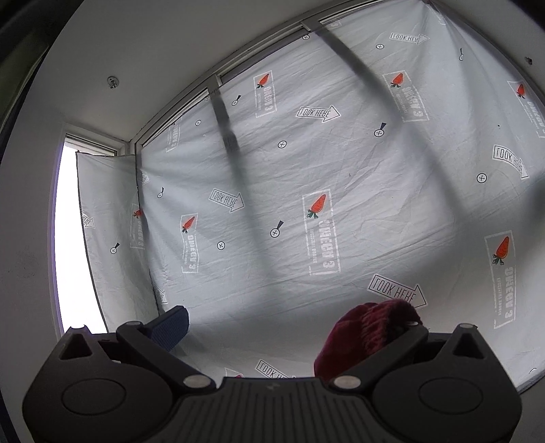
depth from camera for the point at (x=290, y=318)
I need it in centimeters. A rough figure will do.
67 cm
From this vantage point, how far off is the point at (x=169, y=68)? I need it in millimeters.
876 mm
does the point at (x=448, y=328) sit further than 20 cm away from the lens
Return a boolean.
true
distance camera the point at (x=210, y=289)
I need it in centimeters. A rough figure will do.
82 cm
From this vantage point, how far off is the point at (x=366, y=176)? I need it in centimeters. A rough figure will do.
62 cm
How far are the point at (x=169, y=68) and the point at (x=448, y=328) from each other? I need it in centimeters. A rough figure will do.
140 cm
